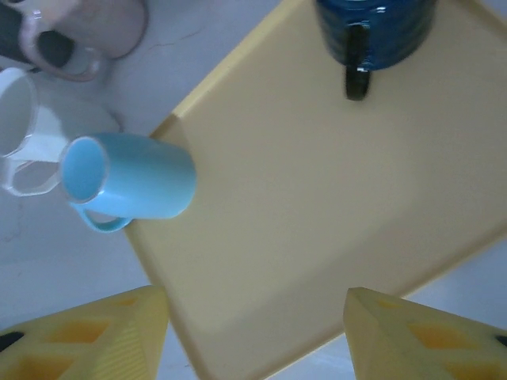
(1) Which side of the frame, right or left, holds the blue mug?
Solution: Left.
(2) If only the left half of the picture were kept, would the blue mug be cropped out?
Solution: No.
